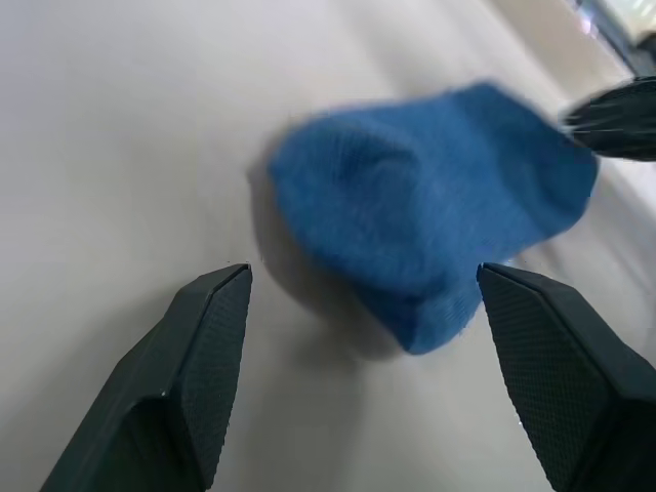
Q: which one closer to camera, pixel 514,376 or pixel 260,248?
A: pixel 514,376
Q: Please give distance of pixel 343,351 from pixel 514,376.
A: 42 mm
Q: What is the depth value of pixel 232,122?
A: 124 mm
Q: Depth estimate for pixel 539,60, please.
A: 349 mm
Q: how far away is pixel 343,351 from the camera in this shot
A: 107 mm
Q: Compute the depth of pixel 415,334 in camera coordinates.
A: 108 mm
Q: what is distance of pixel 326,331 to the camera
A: 107 mm
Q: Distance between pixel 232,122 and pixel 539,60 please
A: 335 mm
